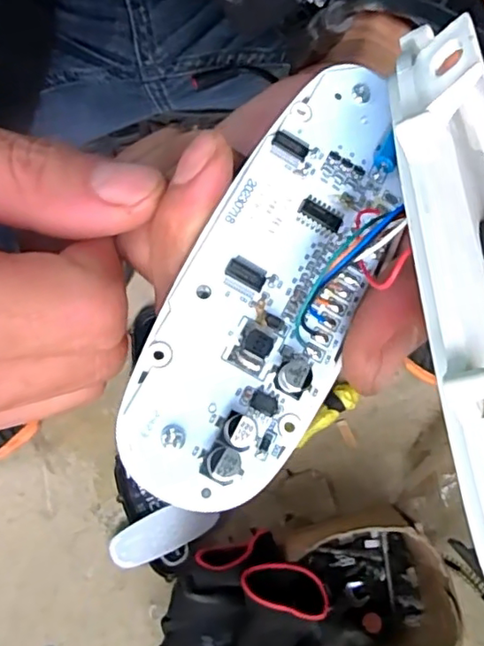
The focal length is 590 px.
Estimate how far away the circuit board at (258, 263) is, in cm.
13.2
